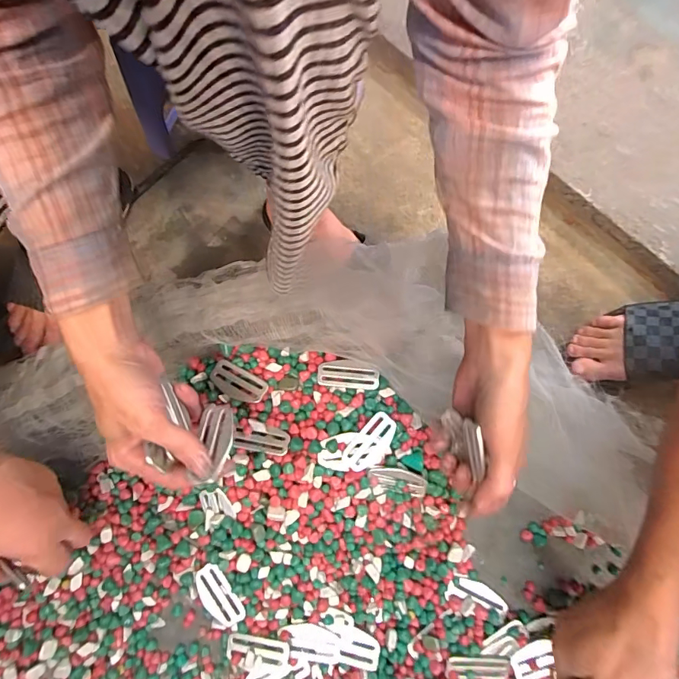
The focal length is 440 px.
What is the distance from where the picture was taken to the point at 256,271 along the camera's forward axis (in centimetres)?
41.2

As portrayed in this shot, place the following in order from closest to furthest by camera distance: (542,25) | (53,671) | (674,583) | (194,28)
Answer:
(194,28) → (542,25) → (674,583) → (53,671)

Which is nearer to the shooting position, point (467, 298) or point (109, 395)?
point (109, 395)

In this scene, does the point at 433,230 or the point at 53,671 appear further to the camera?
the point at 433,230

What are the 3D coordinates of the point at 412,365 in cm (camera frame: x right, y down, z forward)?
(7.1, 2.6, 42.5)

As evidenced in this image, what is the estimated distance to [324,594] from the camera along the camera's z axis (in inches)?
16.27

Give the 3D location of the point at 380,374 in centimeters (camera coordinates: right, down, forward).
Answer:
(4.0, 3.4, 42.6)

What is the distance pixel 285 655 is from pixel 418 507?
0.590 ft

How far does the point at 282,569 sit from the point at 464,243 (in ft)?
1.096

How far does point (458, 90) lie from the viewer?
28.3 cm

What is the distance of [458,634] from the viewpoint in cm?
40.7

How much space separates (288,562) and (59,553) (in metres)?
0.191

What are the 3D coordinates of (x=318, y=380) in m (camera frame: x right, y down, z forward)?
(-0.020, 0.039, 0.423)

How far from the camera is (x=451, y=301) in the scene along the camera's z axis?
34.4cm

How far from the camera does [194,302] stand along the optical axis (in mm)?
404

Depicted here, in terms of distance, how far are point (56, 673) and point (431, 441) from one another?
15.40 inches

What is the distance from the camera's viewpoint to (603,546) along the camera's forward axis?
438 millimetres

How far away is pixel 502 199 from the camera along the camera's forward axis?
29.3 cm

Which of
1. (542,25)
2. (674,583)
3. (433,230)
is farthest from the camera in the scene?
(433,230)

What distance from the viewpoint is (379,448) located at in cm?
40.8

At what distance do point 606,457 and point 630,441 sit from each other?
28 mm

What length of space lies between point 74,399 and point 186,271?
174 mm

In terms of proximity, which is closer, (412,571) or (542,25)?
(542,25)
